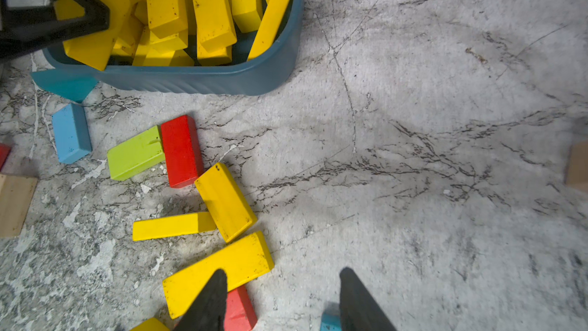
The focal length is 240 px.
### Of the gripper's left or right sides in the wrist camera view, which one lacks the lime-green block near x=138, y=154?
Right.

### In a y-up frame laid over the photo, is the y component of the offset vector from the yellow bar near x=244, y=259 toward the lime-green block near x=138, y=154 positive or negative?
Positive.

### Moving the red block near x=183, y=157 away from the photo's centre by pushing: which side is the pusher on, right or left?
Right.

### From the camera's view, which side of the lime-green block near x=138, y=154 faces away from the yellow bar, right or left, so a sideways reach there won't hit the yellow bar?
Left.

